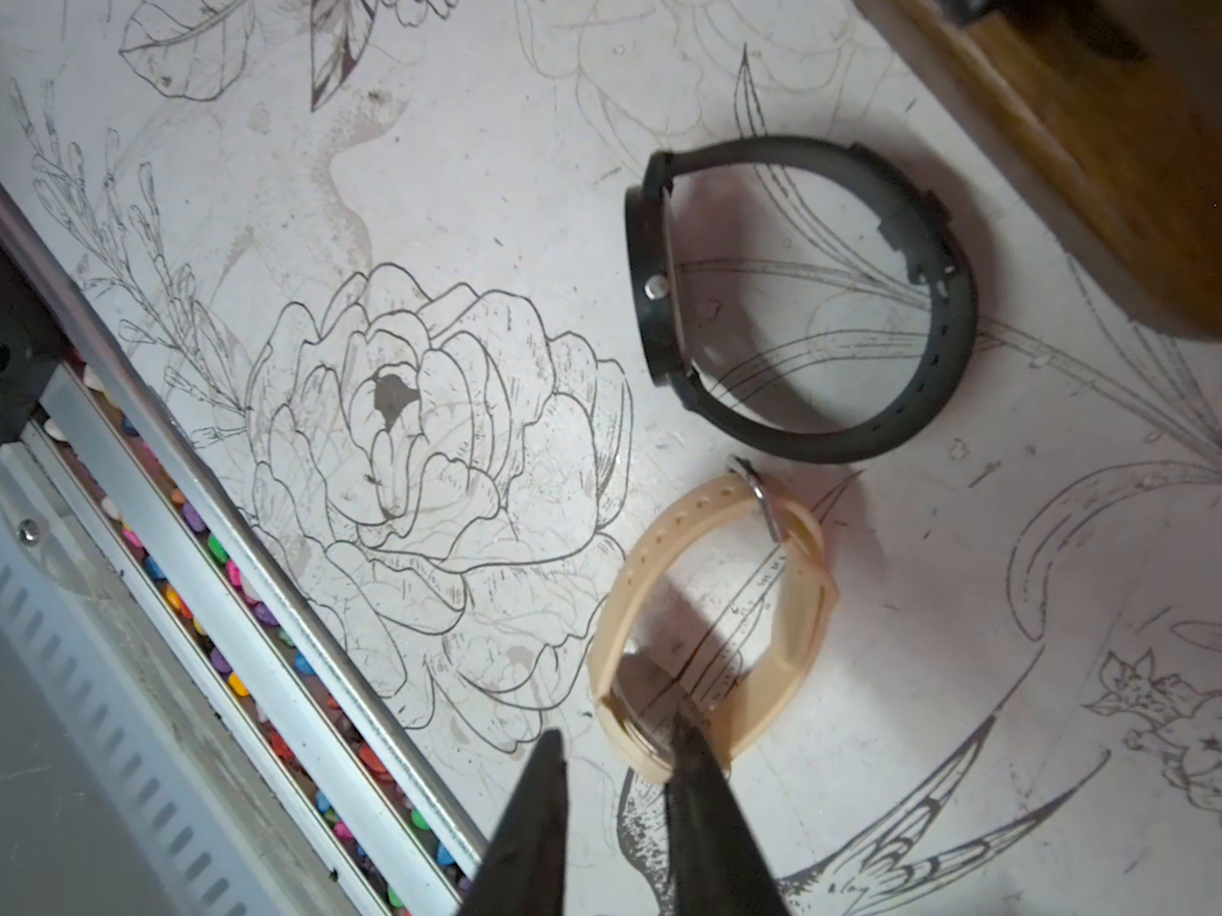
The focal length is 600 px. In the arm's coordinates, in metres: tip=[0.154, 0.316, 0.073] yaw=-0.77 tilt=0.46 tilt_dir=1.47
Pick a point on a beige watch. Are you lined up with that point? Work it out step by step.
Beige watch: at (801, 586)
Going straight down, the gripper lands at: (696, 600)
Gap right in the picture ≈ 0.026 m
Gap up in the picture ≈ 0.010 m
Picture right, in the arm's axes = (cos(yaw), sin(yaw)) = (cos(-0.77), sin(-0.77)) = (0.718, -0.696)
Picture up, in the arm's axes = (-sin(yaw), cos(yaw)) = (0.696, 0.718)
Move = gap right × picture right + gap up × picture up = 0.026 × (0.718, -0.696) + 0.010 × (0.696, 0.718) = (0.026, -0.011) m
Target = tip + move = (0.154, 0.316) + (0.026, -0.011) = (0.180, 0.305) m
Length of the move = √(0.026² + (-0.011)²) = 0.028 m
Lined up (within 0.02 m)? 0.028 ≥ 0.02, so no
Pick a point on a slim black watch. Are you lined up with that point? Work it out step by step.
Slim black watch: at (658, 299)
Going straight down, the gripper lands at: (696, 600)
Gap right in the picture ≈ -0.001 m
Gap up in the picture ≈ 0.070 m
Picture right, in the arm's axes = (cos(yaw), sin(yaw)) = (cos(-0.77), sin(-0.77)) = (0.718, -0.696)
Picture up, in the arm's axes = (-sin(yaw), cos(yaw)) = (0.696, 0.718)
Move = gap right × picture right + gap up × picture up = -0.001 × (0.718, -0.696) + 0.070 × (0.696, 0.718) = (0.048, 0.051) m
Target = tip + move = (0.154, 0.316) + (0.048, 0.051) = (0.202, 0.367) m
Length of the move = √(0.048² + 0.051²) = 0.070 m
Lined up (within 0.02 m)? 0.070 ≥ 0.02, so no
